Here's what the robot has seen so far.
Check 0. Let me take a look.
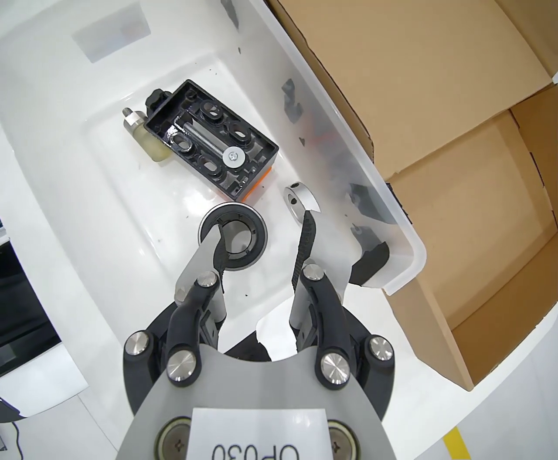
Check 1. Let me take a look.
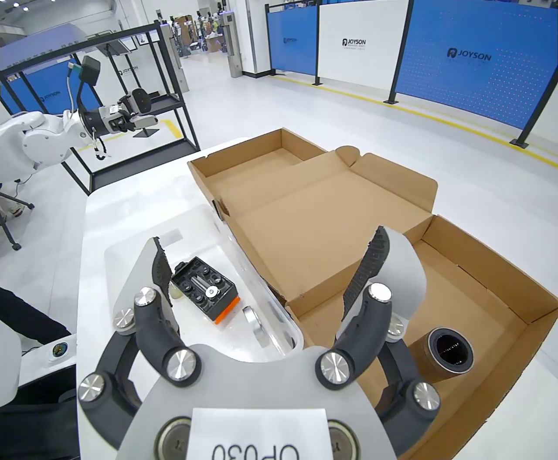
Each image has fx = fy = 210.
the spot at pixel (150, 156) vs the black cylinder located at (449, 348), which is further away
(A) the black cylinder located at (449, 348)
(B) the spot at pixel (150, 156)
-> B
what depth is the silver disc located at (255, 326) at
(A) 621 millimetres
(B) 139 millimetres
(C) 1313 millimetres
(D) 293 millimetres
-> D
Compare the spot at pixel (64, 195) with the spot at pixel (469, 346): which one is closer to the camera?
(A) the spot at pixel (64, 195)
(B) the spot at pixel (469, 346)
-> B
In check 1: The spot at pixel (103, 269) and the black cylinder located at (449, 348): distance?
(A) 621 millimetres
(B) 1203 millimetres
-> A
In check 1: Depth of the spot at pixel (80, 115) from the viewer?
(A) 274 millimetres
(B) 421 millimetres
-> B
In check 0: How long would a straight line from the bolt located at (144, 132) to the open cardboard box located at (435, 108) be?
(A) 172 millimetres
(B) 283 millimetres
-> B
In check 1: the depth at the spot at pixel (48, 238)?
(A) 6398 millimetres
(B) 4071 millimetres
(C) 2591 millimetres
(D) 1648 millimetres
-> D
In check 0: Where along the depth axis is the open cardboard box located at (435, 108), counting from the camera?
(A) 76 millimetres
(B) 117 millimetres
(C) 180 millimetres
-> C
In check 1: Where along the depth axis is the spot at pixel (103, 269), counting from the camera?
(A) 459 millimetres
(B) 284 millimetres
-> A
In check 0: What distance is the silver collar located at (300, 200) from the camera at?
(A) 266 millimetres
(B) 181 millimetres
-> B
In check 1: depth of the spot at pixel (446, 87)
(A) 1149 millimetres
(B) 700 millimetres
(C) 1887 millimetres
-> C
